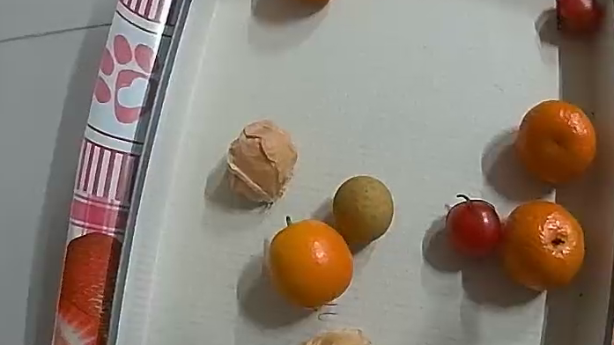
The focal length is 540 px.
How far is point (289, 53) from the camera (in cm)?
25.8
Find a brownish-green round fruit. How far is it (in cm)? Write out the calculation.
Location: (363, 208)
Opposite edges: (335, 230), (388, 189)
Size in the image = sqrt((388 - 335)**2 + (230 - 189)**2) = 67 px
Physical size ~ 2.8 cm
Distance = focal length * physical size / size in the image = 540 * 2.8 / 67 = 22.6 cm
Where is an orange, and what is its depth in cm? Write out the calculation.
Location: (308, 262)
Opposite edges: (281, 229), (337, 298)
Size in the image = sqrt((337 - 281)**2 + (298 - 229)**2) = 89 px
Physical size ~ 3.6 cm
Distance = focal length * physical size / size in the image = 540 * 3.6 / 89 = 21.8 cm
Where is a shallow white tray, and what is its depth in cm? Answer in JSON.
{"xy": [135, 285], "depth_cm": 23.2}
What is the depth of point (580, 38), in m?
0.25
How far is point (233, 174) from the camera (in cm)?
23.7
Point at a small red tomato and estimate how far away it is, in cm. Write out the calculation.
Location: (473, 227)
Opposite edges: (468, 258), (477, 199)
Size in the image = sqrt((477 - 468)**2 + (258 - 199)**2) = 60 px
Physical size ~ 2.5 cm
Distance = focal length * physical size / size in the image = 540 * 2.5 / 60 = 22.5 cm
